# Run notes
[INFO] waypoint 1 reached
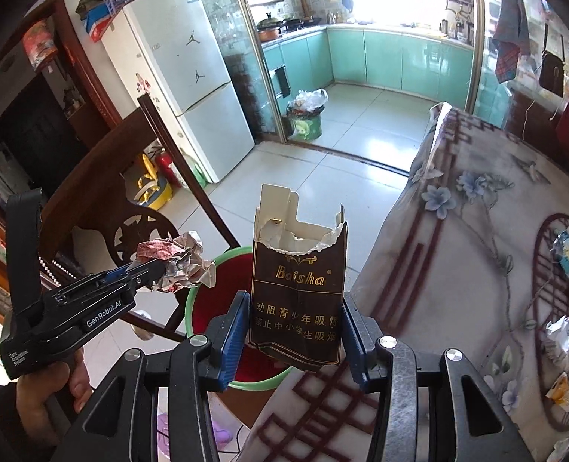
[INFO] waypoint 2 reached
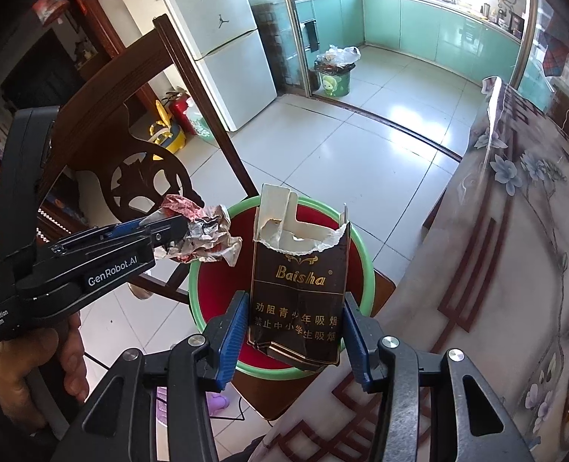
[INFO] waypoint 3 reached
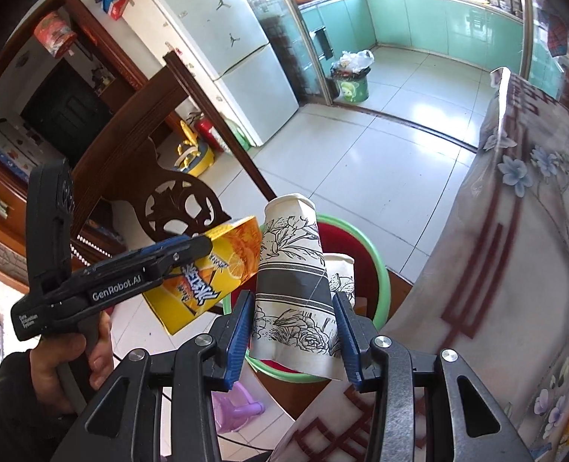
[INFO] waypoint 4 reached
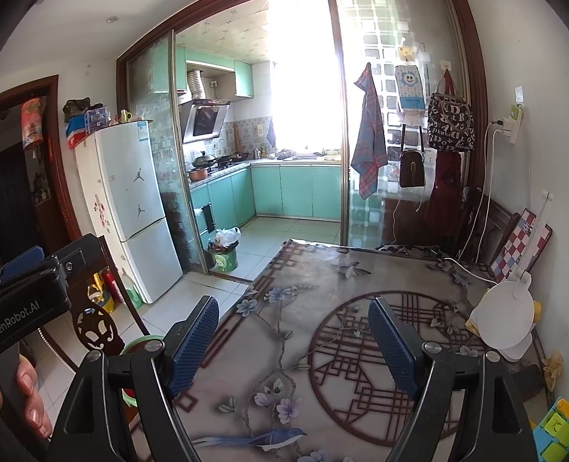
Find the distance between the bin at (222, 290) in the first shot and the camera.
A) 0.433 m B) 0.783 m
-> A
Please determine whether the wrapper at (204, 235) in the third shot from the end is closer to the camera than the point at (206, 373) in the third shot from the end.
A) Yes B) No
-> B
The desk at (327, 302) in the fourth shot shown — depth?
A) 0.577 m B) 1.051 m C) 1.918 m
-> A
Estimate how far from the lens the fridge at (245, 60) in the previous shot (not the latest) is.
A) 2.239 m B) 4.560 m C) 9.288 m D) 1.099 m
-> D
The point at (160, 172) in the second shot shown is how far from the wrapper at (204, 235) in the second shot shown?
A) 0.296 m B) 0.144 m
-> A
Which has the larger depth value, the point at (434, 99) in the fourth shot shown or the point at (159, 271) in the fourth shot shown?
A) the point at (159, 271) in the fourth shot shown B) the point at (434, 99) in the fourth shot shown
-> A
